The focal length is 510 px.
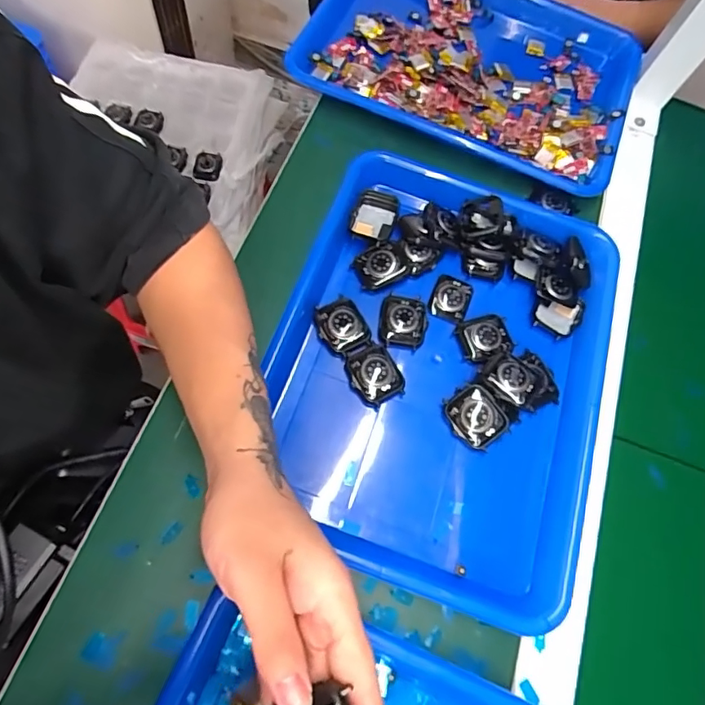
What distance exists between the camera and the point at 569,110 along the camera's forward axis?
1.657ft

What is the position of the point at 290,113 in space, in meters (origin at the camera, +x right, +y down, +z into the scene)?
(-0.171, -0.664, 1.370)

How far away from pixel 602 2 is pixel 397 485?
704mm

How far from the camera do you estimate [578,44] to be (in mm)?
545

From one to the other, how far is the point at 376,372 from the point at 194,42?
1.142 metres

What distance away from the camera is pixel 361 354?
1.313 feet

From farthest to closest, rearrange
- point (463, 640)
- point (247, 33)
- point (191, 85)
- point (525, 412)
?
point (247, 33)
point (191, 85)
point (525, 412)
point (463, 640)

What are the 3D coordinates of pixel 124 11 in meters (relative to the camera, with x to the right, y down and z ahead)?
(-0.474, -0.709, 1.009)

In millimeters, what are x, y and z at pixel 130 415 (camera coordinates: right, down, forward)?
(-205, 58, 470)

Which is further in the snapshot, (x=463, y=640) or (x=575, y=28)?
(x=575, y=28)

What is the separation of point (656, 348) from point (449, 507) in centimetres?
66.0

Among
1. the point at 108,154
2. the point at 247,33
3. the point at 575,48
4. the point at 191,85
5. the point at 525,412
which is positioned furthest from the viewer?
the point at 247,33

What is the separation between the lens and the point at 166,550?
1.152ft

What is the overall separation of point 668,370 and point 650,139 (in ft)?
1.568

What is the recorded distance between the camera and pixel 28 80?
25.9 cm

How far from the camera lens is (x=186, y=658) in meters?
0.331

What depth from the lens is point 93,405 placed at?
42.9 centimetres

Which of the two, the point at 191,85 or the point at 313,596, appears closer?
the point at 313,596

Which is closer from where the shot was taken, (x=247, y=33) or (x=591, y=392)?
(x=591, y=392)

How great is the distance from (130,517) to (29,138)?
0.248m

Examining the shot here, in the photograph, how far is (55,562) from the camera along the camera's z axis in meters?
0.382

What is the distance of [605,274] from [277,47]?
124.0cm

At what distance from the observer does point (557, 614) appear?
33.8cm
